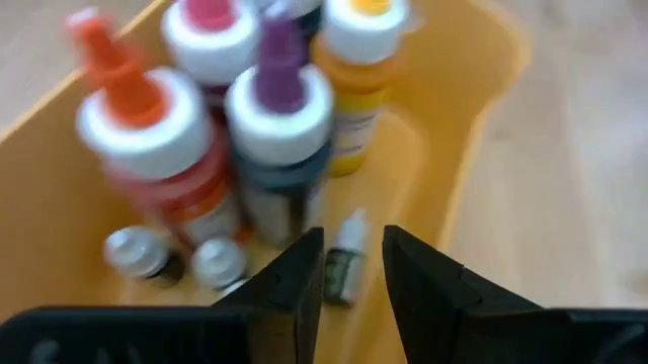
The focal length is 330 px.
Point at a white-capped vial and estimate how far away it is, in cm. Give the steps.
Location: (140, 256)
Opposite edges: (127, 276), (160, 239)
Span in the image = sqrt((160 - 127)**2 + (276 - 239)**2) = 50 px
True span ~ 1.8 cm
Distance from the camera = focal length * true span / span in the image = 330 * 1.8 / 50 = 11.9 cm
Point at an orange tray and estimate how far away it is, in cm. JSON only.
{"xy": [467, 51], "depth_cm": 15.8}
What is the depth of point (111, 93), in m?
0.077
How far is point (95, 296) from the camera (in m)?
0.132
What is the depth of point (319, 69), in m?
0.126
